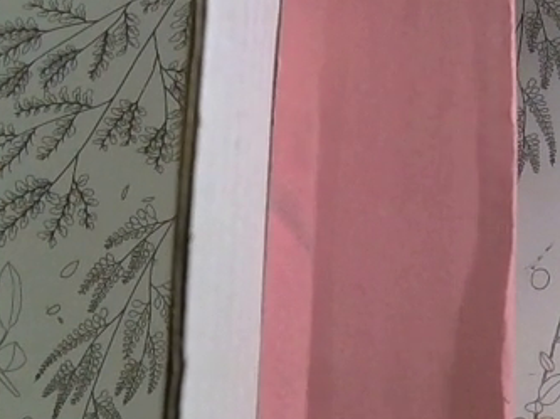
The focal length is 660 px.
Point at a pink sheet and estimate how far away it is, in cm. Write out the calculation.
Pixel: (385, 347)
Opposite edges: (268, 241), (512, 243)
Span in the image = √((512 - 268)² + (243 - 241)²) = 244 px
True span ≈ 2.6 cm
Distance from the camera = focal length · true span / span in the image = 660 · 2.6 / 244 = 7.0 cm
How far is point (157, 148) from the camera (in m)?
0.21
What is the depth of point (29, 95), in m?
0.22
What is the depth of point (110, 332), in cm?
19.9
